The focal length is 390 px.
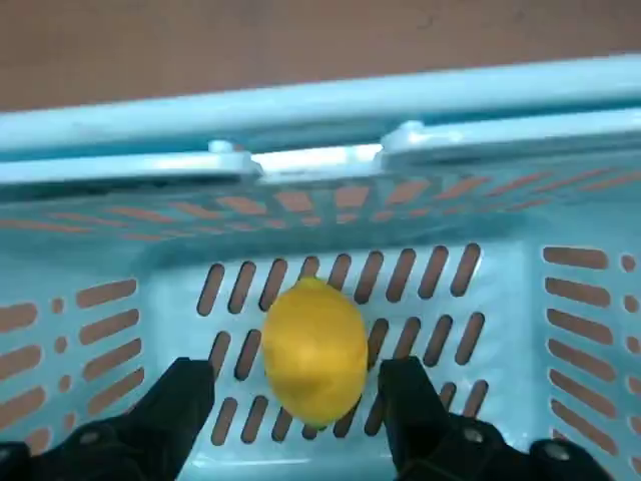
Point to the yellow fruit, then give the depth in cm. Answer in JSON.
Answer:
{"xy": [315, 350], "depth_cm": 21.1}

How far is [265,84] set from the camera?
264mm

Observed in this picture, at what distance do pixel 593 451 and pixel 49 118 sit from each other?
0.283m

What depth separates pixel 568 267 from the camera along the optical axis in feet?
0.716

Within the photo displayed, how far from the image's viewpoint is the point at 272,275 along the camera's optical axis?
269mm

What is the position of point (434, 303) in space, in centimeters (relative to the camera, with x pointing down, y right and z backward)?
(4.0, 7.5, -26.3)

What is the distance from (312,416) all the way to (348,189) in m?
0.151

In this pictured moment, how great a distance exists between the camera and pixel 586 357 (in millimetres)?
211

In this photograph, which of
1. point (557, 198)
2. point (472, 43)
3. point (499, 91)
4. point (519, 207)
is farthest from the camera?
point (472, 43)

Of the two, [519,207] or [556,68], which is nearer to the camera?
[556,68]

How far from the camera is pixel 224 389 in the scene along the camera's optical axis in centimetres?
27.1

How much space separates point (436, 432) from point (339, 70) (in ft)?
0.767

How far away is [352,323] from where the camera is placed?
0.732 ft

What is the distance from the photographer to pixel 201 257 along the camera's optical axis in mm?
267

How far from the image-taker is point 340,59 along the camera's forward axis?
10.28 inches

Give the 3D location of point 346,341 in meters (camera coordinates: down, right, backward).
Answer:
(0.054, 0.013, -0.217)

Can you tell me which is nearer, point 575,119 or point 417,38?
point 575,119

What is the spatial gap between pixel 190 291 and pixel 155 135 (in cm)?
19.8
